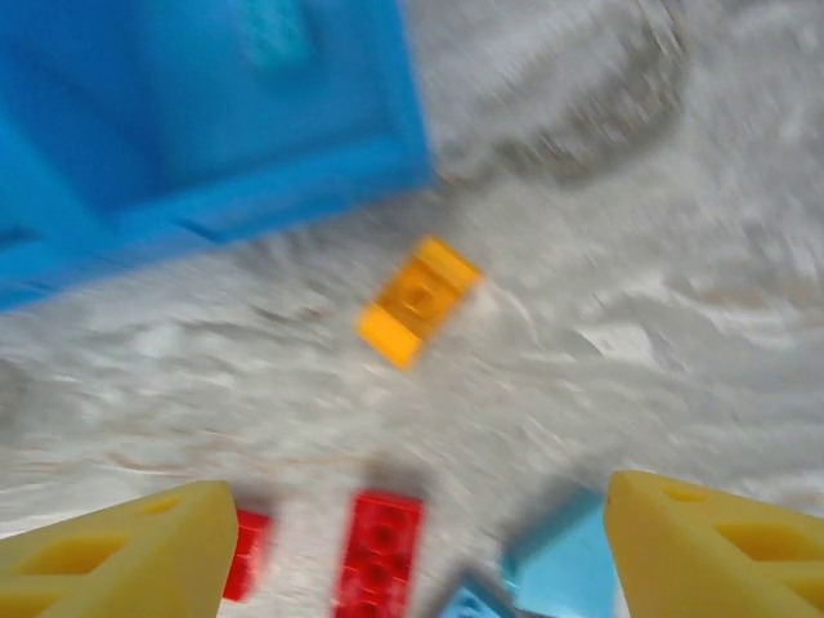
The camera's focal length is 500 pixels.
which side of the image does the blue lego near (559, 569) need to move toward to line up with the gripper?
left
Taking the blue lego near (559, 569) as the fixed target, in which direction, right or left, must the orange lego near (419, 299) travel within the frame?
right
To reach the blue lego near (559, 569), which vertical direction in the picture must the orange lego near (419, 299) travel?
down
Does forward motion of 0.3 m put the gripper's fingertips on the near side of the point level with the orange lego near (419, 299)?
no
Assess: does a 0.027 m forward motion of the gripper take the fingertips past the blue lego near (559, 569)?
no
